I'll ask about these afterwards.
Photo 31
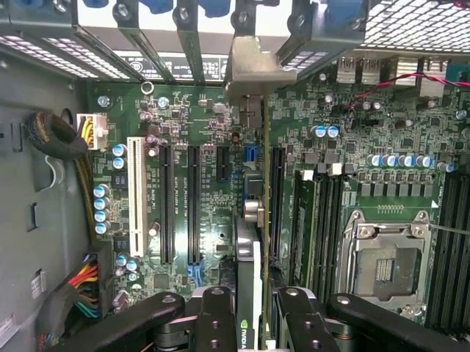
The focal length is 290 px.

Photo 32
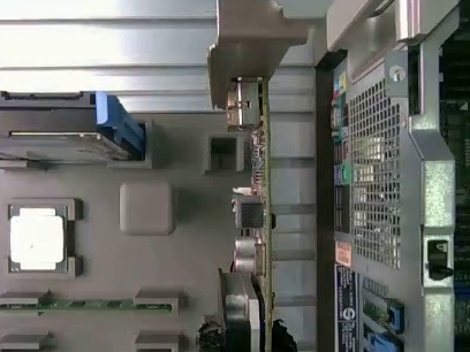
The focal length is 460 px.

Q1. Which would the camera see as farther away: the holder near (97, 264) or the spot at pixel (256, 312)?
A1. The holder near (97, 264)

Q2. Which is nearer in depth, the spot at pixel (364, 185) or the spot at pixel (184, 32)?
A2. The spot at pixel (364, 185)

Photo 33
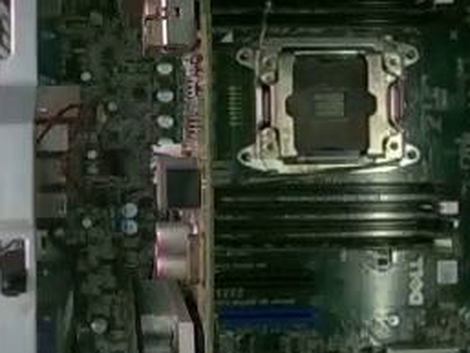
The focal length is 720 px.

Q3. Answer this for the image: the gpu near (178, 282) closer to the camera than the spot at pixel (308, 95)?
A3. Yep

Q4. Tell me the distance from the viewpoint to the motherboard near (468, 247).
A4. 16.9 inches

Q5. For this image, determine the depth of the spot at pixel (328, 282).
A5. 16.3 inches

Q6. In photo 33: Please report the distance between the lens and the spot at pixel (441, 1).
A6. 15.9 inches

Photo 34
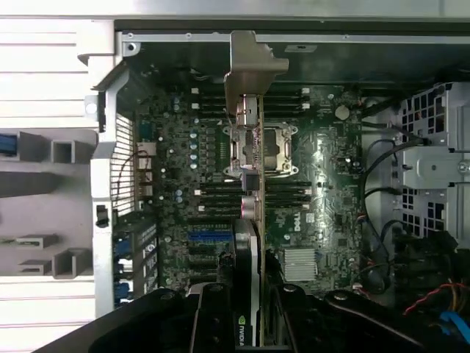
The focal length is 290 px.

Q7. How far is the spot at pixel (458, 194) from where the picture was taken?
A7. 12.9 inches

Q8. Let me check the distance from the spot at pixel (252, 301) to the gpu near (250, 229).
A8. 1.3 inches

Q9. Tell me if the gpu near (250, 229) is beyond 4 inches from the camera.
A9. Yep

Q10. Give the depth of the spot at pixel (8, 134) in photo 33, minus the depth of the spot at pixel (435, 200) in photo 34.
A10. -4.3 inches

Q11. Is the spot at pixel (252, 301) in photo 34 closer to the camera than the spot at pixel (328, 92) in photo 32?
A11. Yep

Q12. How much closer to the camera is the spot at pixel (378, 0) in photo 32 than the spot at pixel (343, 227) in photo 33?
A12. 6.4 inches

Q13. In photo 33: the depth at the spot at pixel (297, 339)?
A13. 16.2 inches

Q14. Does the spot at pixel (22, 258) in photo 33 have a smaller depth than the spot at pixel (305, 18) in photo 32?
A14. Yep

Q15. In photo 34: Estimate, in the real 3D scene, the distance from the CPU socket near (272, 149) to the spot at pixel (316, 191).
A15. 3.3 inches

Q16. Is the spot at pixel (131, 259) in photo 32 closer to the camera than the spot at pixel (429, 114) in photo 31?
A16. Nope

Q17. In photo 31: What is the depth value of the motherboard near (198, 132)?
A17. 8.3 inches

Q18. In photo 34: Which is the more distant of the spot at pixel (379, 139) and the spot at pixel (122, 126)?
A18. The spot at pixel (379, 139)

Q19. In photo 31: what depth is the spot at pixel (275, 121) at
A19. 8.4 inches

